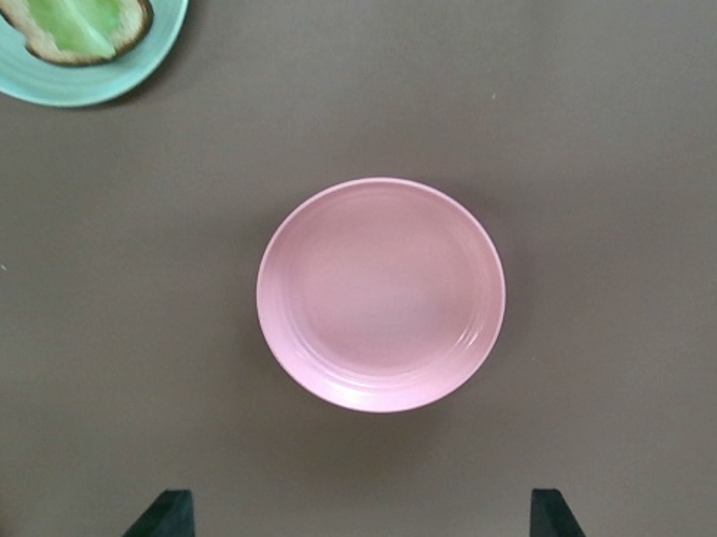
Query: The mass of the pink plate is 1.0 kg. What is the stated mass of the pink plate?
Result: The stated mass of the pink plate is 1.0 kg.
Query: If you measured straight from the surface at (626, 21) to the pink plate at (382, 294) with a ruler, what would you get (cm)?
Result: The distance separating the surface at (626, 21) and the pink plate at (382, 294) is roughly 27.7 cm.
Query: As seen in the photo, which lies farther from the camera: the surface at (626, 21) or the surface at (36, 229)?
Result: Of the pair the surface at (626, 21) and the surface at (36, 229), the one farther out is the surface at (36, 229).
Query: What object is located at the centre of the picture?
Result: An empty pink plate
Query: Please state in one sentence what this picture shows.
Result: The picture shows a view from above of a pink plate and part of a green plate with food on a greyish-brown surface, with two dark gripper tips at the lower edge.
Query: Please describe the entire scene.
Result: An empty pink plate rests on a plain, greyish-brown surface. In the upper-left corner, part of a mint-green plate is visible, holding what appears to be a slice of bread with something green on top. Two dark gripper tips extend into view along the bottom edge.
